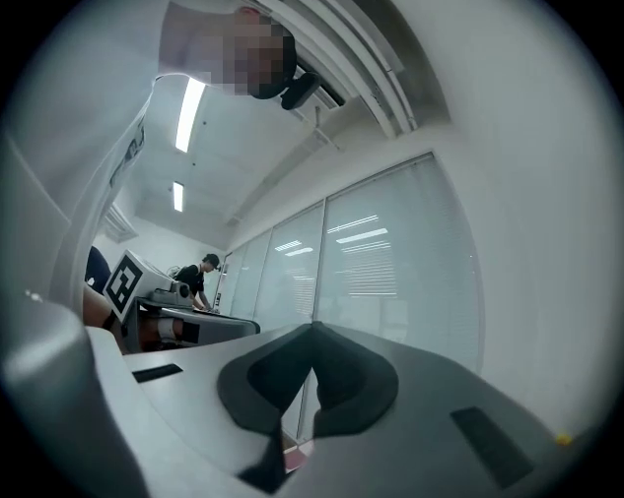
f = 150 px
> The point at (333, 183) or the point at (434, 212): which one is nearer the camera? Answer in a sentence.
Of the point at (333, 183) and the point at (434, 212), the lower depth value goes to the point at (434, 212).
> I'd like to know the distance between the point at (248, 134) and the point at (306, 127). Answer in a sentence.
The straight-line distance between the point at (248, 134) and the point at (306, 127) is 2.8 feet.
> How much distance separates the camera from the point at (229, 125)? Answer in a sentence.
The point at (229, 125) appears at a camera distance of 5.4 feet.
> Out of the point at (404, 186) and the point at (248, 134), which is closer in? Answer in a sentence.
Of the point at (404, 186) and the point at (248, 134), the shallower in depth is the point at (404, 186).
